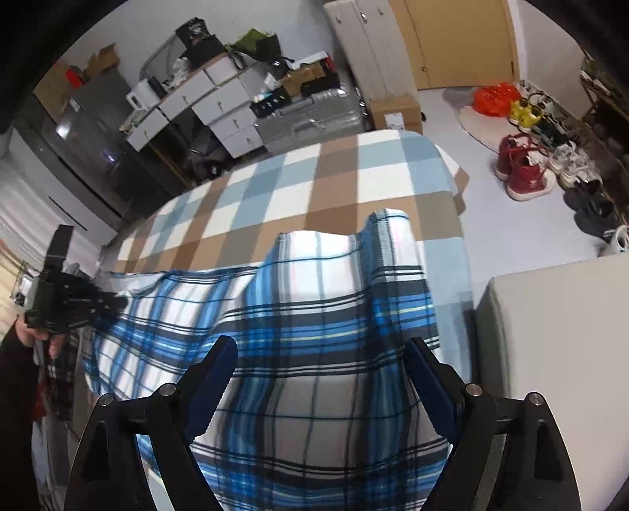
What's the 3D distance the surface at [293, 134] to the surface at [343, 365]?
roughly 101.9 cm
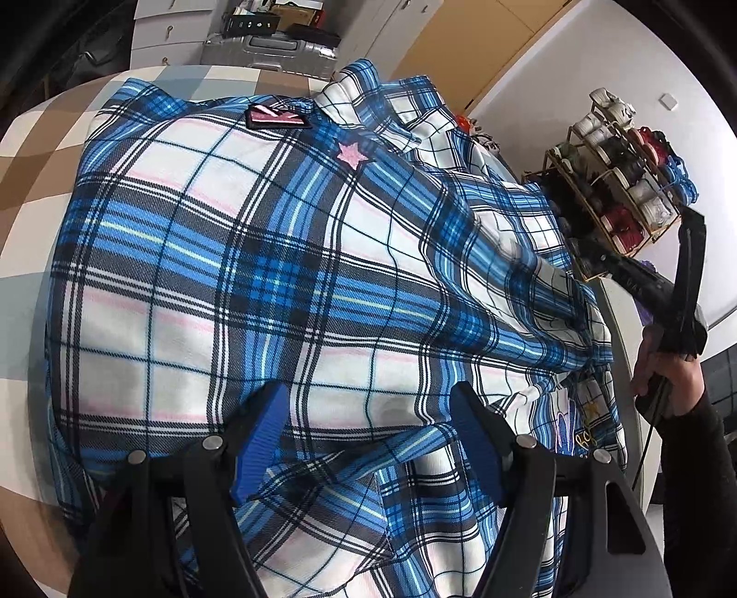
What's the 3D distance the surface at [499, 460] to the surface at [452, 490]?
roughly 6.1 cm
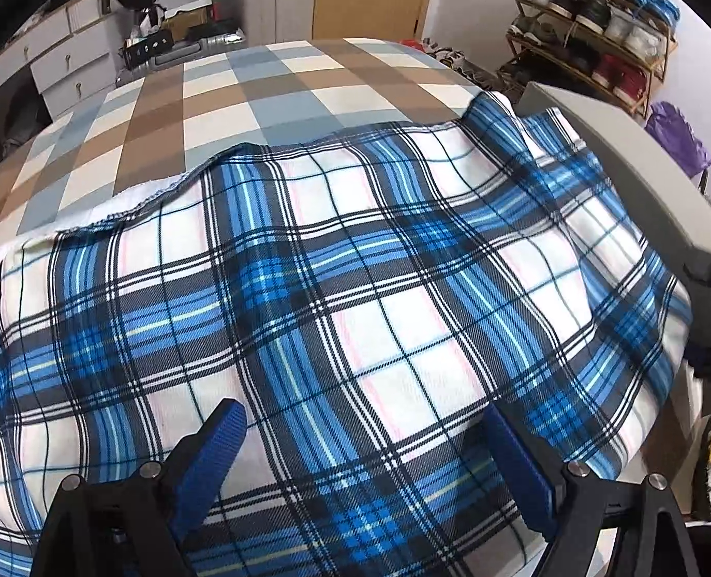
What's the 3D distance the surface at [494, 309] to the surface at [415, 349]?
roughly 4.7 cm
